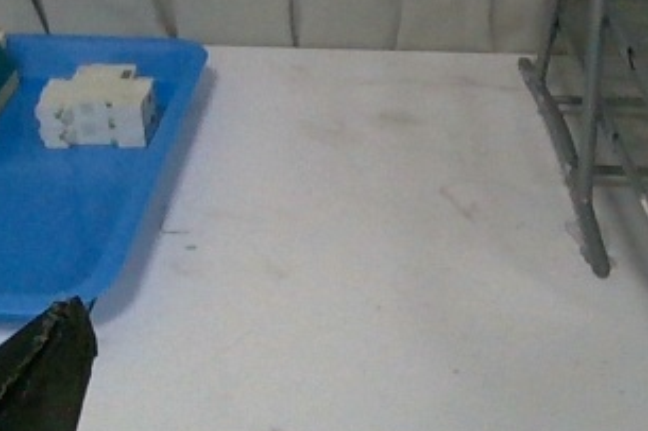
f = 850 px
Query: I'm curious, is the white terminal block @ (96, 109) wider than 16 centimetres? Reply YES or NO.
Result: NO.
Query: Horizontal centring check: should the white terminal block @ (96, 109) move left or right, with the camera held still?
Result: Right.
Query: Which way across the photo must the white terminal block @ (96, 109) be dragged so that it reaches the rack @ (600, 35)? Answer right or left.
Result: Right.
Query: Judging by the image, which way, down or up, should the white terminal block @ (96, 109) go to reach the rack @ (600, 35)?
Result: Up.
